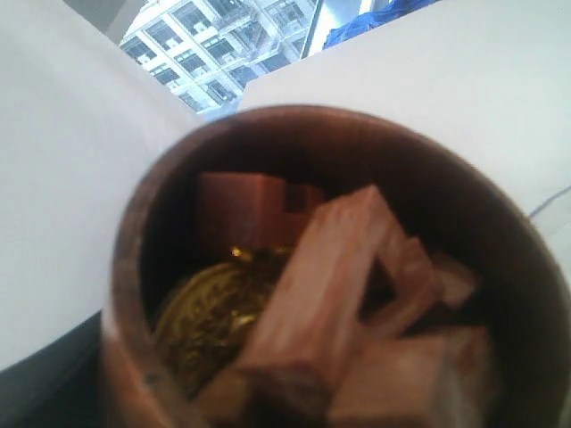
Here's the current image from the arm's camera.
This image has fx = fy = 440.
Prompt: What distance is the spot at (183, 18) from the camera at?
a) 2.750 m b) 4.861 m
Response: a)

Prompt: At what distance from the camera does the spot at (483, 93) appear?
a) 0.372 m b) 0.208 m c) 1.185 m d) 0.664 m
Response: a)

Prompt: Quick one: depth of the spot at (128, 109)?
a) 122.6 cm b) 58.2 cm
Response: b)

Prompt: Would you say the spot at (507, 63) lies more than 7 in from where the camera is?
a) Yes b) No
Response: a)

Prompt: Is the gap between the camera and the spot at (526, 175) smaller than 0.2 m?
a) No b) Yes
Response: a)

